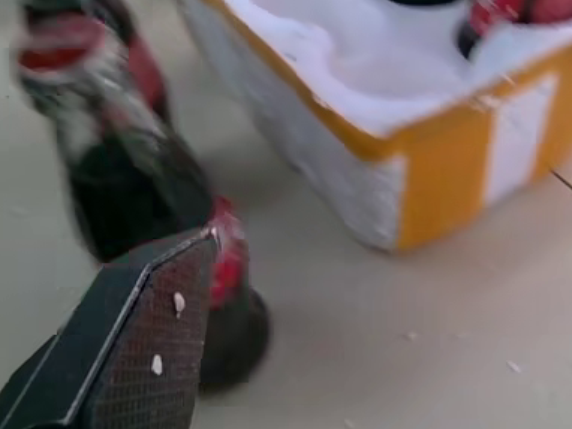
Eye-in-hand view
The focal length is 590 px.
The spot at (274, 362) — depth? Somewhere near 286mm.
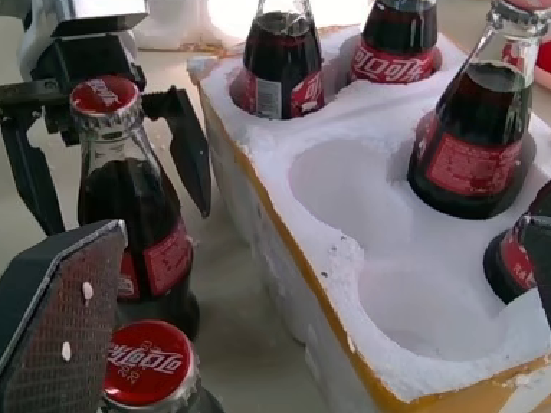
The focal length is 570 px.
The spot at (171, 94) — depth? Somewhere near 333mm.
